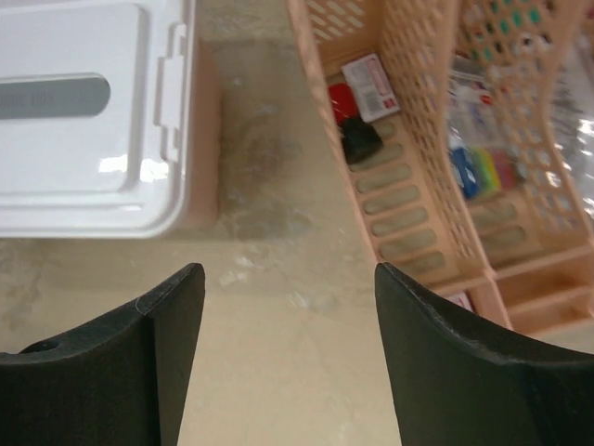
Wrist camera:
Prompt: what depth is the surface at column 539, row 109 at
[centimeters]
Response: 31.7 centimeters.

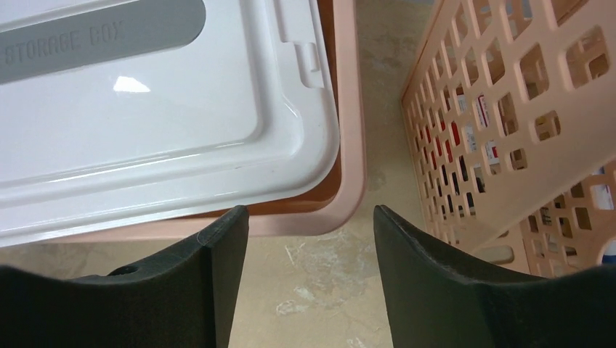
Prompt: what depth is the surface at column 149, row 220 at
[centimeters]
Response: 16.8 centimeters.

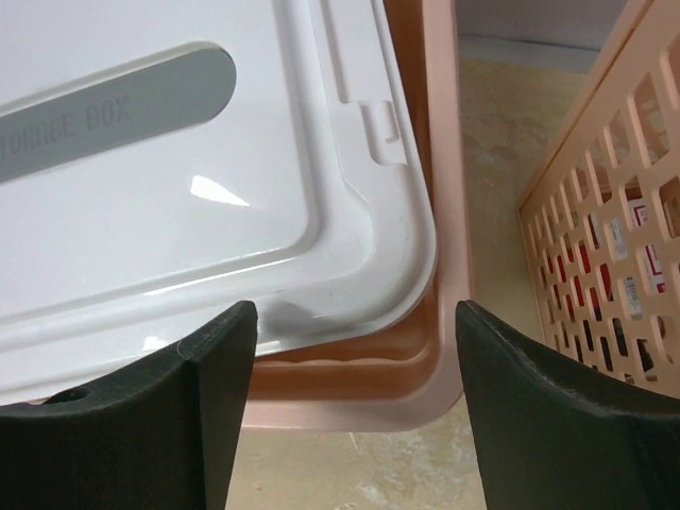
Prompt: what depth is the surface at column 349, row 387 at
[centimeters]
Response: 18.1 centimeters.

